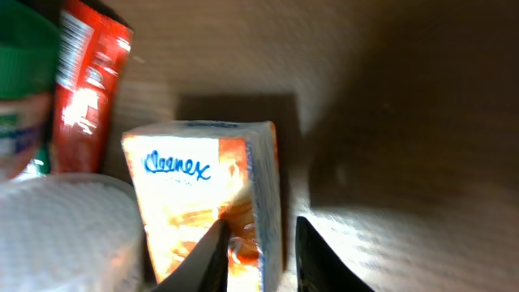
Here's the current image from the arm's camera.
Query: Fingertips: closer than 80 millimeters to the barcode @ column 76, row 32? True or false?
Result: False.
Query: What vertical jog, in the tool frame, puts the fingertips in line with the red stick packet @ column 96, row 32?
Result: Up 68 millimeters.
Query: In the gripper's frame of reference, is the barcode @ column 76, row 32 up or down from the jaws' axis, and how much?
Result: Up 69 millimeters.
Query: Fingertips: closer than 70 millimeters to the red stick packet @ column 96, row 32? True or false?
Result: False.
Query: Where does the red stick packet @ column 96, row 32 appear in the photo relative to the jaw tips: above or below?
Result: Above.
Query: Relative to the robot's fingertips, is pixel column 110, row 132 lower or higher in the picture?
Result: Higher.
